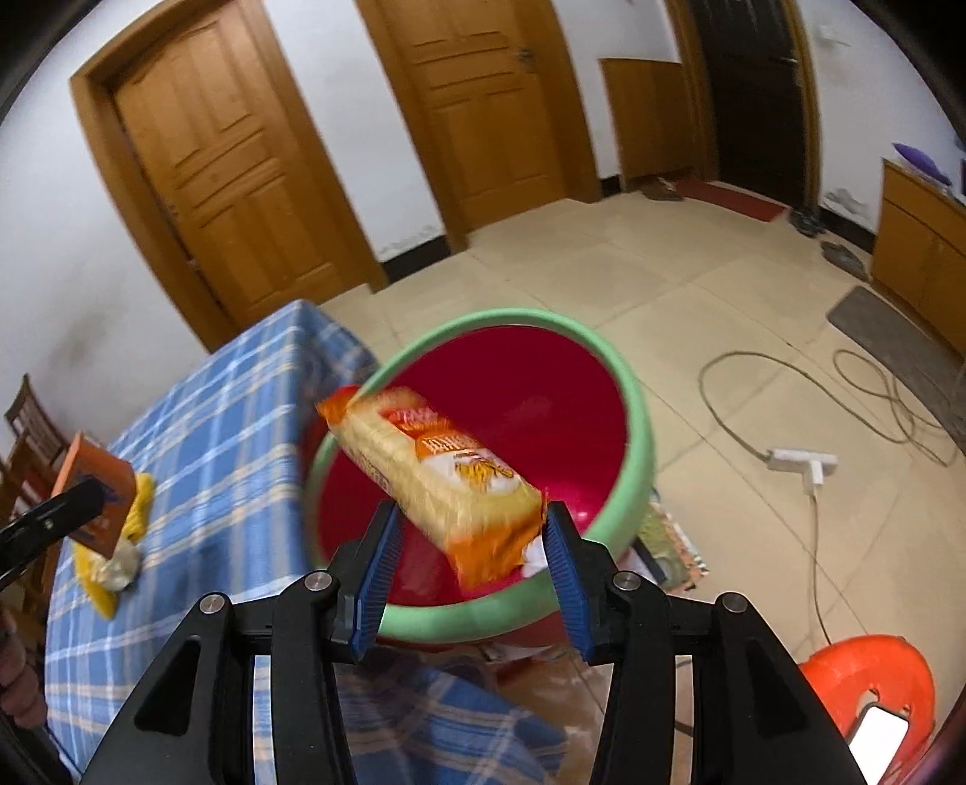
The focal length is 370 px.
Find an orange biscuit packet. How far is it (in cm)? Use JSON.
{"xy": [474, 508], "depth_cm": 10.2}
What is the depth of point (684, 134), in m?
1.654
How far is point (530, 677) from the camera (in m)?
0.494
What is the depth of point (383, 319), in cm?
152.2
